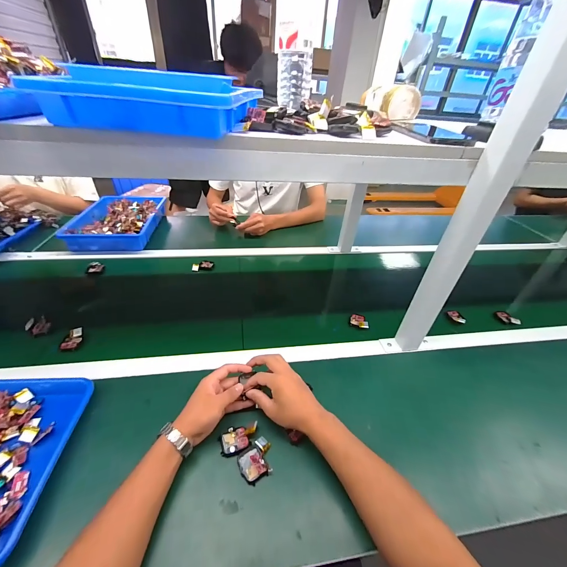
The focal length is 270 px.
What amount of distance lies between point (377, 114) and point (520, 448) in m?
0.674

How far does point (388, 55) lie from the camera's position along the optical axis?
63.3cm

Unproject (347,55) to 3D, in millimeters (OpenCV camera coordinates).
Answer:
(505, -1790, 2094)

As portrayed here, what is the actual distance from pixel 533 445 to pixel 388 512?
12.72 inches

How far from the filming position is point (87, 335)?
571mm

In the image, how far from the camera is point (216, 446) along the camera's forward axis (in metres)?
0.422

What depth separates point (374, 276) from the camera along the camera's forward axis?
935mm

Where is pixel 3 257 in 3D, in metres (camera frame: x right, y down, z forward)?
(-0.802, -0.074, 0.762)

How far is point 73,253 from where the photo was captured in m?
0.797

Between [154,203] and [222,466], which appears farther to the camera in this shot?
[154,203]

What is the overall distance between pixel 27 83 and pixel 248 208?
0.913 meters

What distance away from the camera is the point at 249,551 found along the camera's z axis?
0.338 metres

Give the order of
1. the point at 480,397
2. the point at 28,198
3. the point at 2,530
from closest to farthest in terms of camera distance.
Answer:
the point at 2,530 → the point at 480,397 → the point at 28,198

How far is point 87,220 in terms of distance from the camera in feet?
3.107

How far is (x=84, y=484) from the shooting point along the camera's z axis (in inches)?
15.55

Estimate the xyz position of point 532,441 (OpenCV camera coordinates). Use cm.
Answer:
(42.4, 26.9, 45.2)

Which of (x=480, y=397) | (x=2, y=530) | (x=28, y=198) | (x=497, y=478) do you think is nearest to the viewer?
(x=2, y=530)

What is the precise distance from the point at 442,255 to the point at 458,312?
307mm

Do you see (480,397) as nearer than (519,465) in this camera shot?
No

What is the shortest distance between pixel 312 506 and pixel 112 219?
0.950m

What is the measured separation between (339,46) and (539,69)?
8.224ft

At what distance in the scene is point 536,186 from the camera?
135.6 cm

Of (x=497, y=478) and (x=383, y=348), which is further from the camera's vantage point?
(x=383, y=348)
